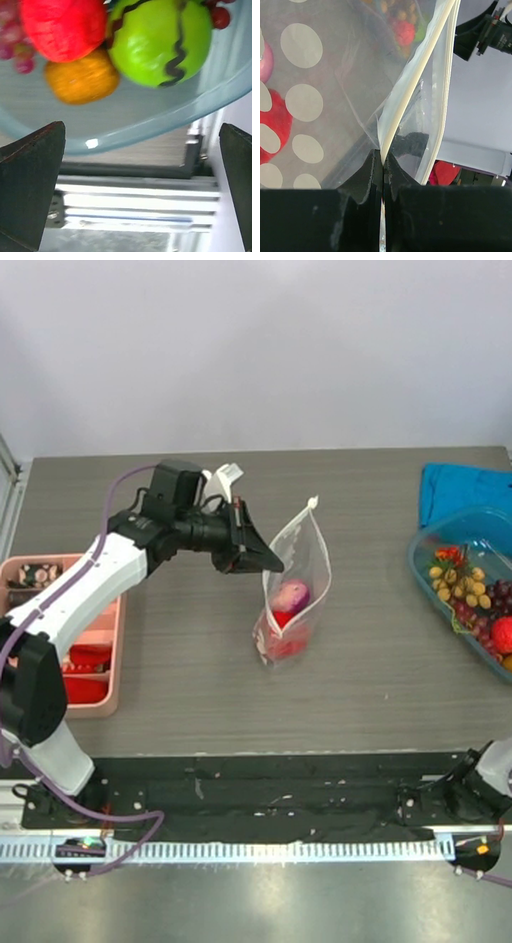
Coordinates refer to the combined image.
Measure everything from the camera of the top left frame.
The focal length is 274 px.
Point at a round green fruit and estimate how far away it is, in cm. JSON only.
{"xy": [162, 33], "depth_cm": 18.0}
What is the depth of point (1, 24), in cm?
21.9
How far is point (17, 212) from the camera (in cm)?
9.5
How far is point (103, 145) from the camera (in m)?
0.23
